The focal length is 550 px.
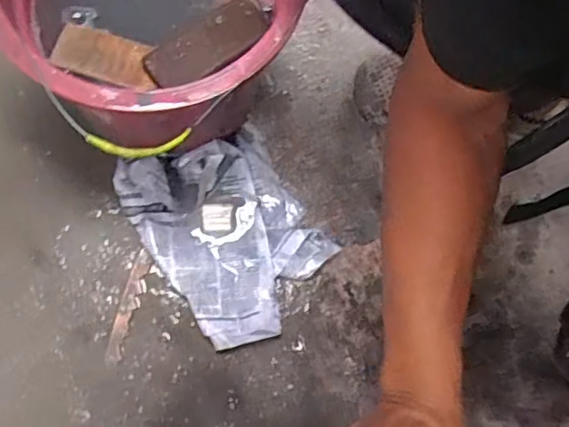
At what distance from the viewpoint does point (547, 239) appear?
0.67 m

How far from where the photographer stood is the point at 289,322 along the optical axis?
2.003 feet

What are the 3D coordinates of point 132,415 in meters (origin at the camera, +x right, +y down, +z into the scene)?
(-0.164, 0.218, 0.565)

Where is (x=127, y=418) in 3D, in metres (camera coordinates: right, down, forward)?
(-0.169, 0.220, 0.563)

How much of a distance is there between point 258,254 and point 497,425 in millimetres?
326

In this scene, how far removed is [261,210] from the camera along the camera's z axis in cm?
63.9

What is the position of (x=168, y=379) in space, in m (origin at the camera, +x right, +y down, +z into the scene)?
(-0.128, 0.182, 0.580)

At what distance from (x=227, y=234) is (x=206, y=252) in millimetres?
32

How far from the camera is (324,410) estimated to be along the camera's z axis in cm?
59.7

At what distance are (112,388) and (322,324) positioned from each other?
24.2cm

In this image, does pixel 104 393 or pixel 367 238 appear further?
pixel 367 238

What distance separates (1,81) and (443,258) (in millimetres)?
556

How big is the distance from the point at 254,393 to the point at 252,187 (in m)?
0.23

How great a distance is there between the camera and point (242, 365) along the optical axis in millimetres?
593

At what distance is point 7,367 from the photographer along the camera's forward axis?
22.31 inches

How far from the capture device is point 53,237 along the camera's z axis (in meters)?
0.62

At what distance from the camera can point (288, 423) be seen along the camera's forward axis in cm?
58.8

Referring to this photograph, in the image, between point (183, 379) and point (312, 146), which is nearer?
point (183, 379)

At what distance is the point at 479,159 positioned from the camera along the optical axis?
0.37 metres

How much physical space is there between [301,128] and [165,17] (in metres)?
0.21
